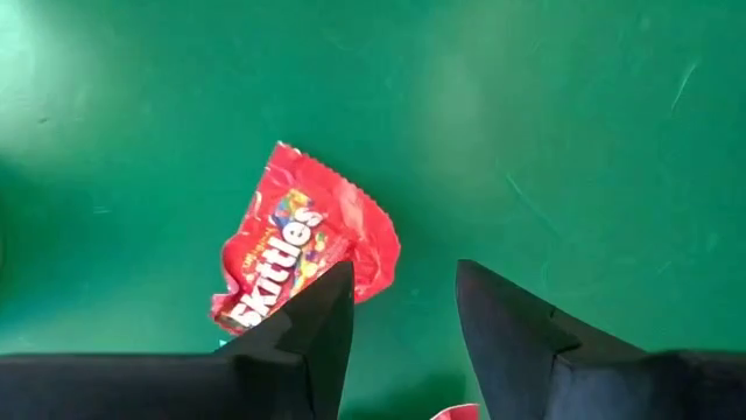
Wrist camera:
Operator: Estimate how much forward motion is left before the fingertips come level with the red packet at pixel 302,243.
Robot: 4.0 centimeters
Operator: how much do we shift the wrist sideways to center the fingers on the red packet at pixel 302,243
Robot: Left: 3.9 centimeters
